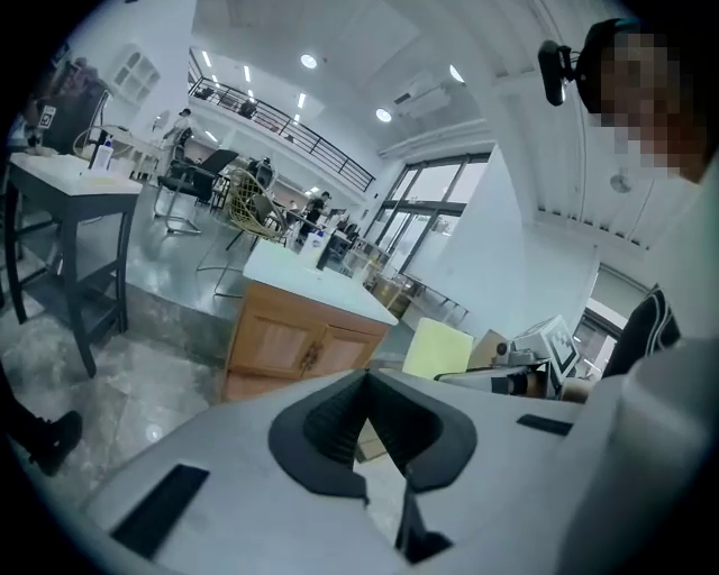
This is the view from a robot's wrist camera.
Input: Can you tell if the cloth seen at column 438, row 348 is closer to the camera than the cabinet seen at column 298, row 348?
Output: yes
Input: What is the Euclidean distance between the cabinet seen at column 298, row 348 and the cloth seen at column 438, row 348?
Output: That's roughly 52.1 cm.
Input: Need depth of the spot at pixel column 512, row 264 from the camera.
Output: Approximately 198.5 cm.
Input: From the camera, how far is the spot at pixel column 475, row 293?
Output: About 231.1 cm from the camera.
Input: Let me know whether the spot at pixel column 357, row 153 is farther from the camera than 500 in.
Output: no
